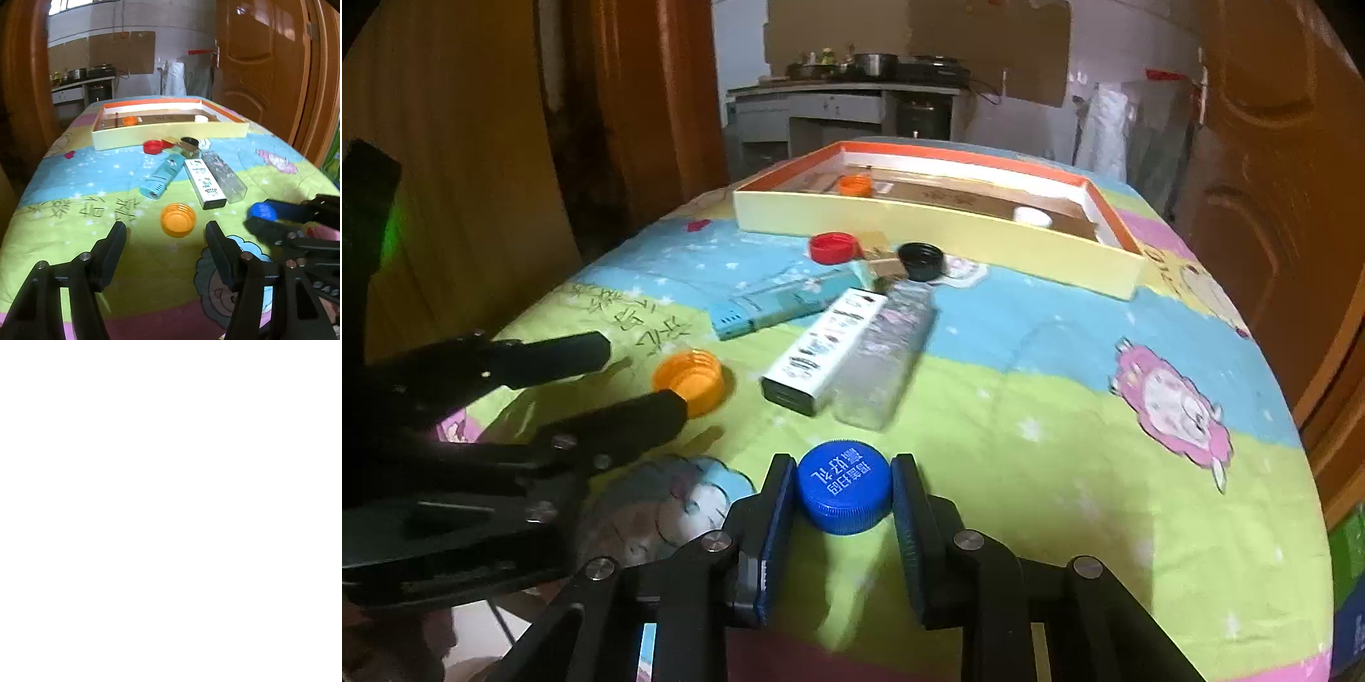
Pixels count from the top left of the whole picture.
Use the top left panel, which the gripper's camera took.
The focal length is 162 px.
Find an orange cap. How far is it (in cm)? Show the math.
Location: (177, 219)
Edge pixels: (160, 219), (196, 221)
Span in pixels = sqrt((196 - 160)^2 + (221 - 219)^2) = 36 px
Physical span: about 3.0 cm
Distance from the camera = focal length * physical span / span in pixels = 162 * 3.0 / 36 = 13.5 cm
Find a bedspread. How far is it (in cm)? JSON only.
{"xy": [260, 166], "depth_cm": 21.9}
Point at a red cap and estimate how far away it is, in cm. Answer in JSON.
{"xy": [152, 147], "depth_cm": 23.7}
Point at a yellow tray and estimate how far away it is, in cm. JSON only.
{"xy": [168, 132], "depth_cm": 25.3}
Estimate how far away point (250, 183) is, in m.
0.186
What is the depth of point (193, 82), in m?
1.564
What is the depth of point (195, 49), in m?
1.692
